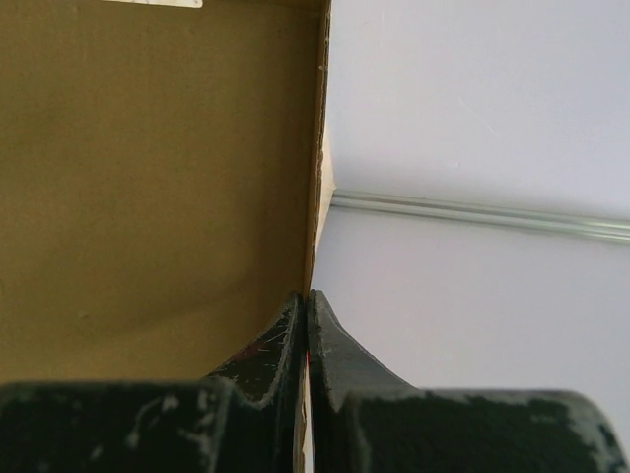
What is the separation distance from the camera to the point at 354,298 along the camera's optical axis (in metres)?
0.733

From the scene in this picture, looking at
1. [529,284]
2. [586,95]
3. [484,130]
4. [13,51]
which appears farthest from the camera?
[529,284]

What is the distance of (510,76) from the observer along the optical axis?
0.551m

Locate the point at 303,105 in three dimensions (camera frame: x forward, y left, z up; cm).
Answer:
(15.5, 0.4, 4.8)

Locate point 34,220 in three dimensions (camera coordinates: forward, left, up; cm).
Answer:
(15.0, 9.9, 0.6)

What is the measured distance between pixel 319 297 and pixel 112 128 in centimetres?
9.2

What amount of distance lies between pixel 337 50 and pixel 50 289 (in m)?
0.525

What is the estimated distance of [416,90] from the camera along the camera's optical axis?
605 mm

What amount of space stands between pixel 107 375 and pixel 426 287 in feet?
2.048

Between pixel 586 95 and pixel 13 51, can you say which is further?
pixel 586 95

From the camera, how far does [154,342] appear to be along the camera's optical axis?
0.165 meters

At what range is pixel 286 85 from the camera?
15.2cm

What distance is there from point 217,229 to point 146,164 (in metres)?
0.034

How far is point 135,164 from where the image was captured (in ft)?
0.492

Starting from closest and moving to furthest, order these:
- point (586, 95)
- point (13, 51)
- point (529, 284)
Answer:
point (13, 51), point (586, 95), point (529, 284)

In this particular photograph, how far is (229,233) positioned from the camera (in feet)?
0.524

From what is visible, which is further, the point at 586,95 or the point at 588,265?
the point at 588,265

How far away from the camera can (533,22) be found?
0.489m

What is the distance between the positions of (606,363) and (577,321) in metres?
0.071

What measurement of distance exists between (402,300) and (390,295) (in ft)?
0.071

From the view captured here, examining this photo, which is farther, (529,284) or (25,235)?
(529,284)

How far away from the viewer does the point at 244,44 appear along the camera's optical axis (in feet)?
0.481

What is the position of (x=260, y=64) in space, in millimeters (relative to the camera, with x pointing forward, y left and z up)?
(149, 19, 60)
